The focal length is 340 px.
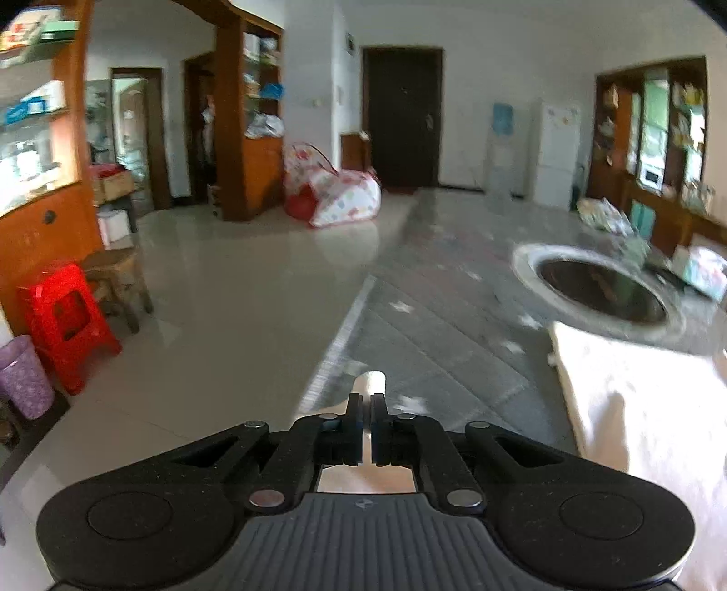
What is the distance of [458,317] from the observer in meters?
0.34

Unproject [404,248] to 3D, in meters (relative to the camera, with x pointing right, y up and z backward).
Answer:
(0.060, 0.109, -0.515)

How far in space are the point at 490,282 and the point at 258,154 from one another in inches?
127.95

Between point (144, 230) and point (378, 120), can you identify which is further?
point (378, 120)

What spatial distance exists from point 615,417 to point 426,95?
14.921 ft

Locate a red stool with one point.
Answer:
(64, 313)

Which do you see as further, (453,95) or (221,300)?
(453,95)

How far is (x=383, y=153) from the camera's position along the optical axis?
4120mm

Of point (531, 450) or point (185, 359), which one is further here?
point (185, 359)

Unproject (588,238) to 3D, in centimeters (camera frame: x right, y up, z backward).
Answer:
(51.9, 18.8, -64.8)

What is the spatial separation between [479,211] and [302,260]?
5.455 ft

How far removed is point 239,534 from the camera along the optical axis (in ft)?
0.16

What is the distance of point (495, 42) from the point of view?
2.92 m

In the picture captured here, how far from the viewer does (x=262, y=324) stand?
5.226 feet

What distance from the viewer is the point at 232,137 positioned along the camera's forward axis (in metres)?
2.65

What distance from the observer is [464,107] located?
3.53m

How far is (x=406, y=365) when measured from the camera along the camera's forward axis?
0.28 m

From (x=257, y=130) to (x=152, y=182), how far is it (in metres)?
1.89
